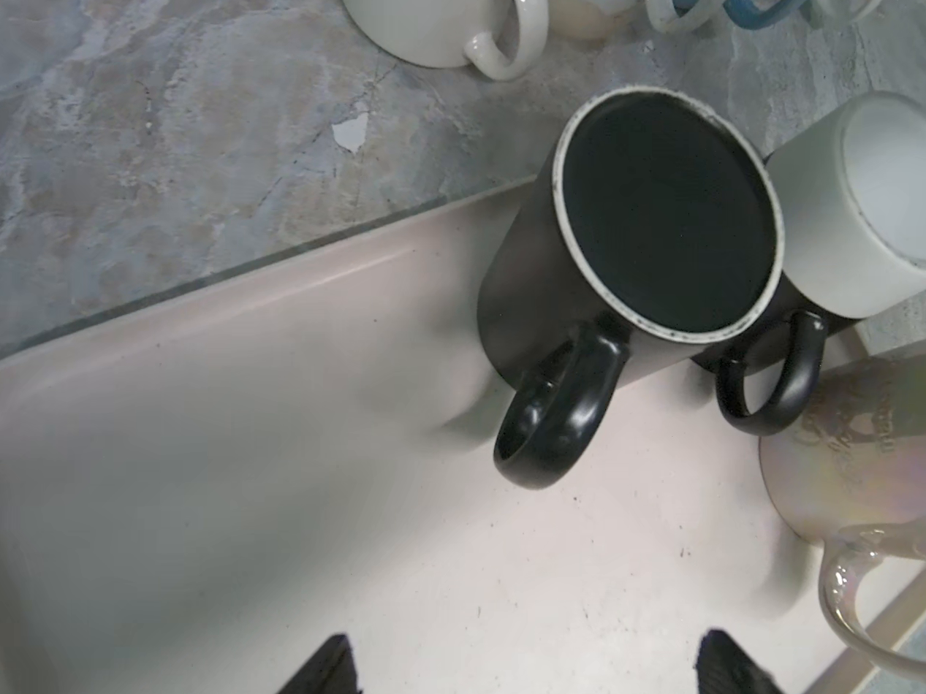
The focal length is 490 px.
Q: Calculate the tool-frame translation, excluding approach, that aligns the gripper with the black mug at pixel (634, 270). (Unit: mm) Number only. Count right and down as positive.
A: [33, -49]
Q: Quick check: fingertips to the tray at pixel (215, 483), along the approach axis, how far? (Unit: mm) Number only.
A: 85
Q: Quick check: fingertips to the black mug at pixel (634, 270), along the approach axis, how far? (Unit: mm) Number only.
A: 75
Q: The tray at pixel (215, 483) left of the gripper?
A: Yes.
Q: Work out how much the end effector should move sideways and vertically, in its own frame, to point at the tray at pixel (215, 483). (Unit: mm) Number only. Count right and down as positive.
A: [-112, 27]
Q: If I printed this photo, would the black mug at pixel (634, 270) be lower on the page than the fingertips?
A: No.
